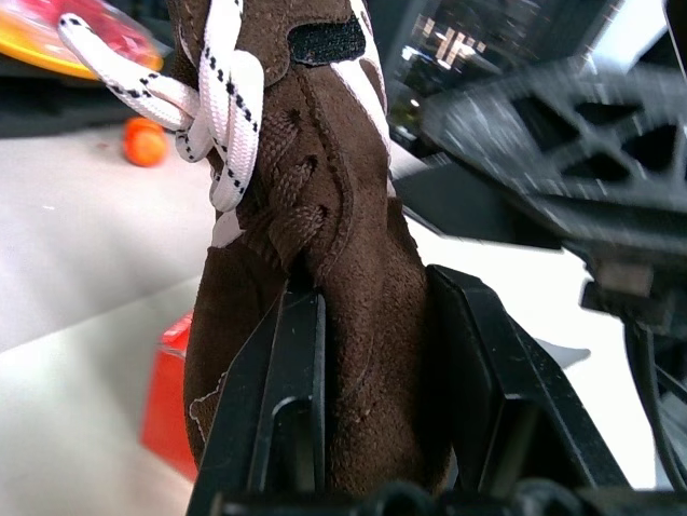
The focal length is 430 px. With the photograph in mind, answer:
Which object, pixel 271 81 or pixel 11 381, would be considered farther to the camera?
pixel 11 381

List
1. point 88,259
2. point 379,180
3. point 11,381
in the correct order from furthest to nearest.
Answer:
1. point 88,259
2. point 11,381
3. point 379,180

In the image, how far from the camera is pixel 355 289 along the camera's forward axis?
7.6 cm

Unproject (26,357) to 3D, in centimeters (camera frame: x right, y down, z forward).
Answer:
(-17.4, 5.5, 23.0)

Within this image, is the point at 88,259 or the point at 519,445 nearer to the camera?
the point at 519,445

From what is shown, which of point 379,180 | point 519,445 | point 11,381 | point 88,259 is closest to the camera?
point 519,445

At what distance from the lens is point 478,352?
6.7cm

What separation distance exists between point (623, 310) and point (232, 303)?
0.091 m

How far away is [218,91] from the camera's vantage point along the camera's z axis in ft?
0.244

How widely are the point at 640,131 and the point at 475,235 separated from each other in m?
0.045

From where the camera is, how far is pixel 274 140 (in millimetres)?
81

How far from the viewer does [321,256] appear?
0.252 ft

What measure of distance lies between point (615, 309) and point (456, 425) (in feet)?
0.178

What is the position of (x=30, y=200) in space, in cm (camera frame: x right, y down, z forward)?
(-24.4, -4.5, 32.7)

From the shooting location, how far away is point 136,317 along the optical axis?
28.0 centimetres

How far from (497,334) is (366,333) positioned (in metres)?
0.022

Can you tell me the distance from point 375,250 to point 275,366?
29 millimetres

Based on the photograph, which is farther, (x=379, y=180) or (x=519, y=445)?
(x=379, y=180)

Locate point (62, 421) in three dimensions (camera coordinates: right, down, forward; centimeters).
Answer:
(-14.3, 8.3, 21.3)

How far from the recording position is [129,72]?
76 mm

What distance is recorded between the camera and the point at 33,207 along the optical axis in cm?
32.2

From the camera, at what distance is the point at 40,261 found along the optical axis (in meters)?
0.285
